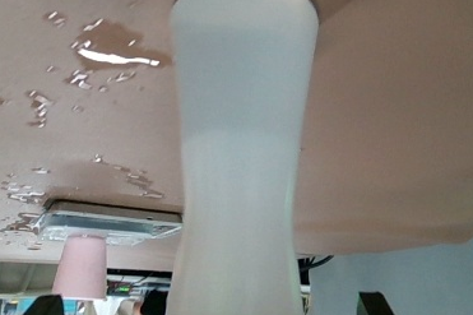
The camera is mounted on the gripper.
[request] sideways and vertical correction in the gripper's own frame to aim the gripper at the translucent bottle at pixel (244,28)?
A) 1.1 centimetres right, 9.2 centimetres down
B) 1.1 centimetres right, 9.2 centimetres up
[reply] B) 1.1 centimetres right, 9.2 centimetres up
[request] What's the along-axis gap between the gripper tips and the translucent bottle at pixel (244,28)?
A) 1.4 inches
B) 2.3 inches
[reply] B) 2.3 inches
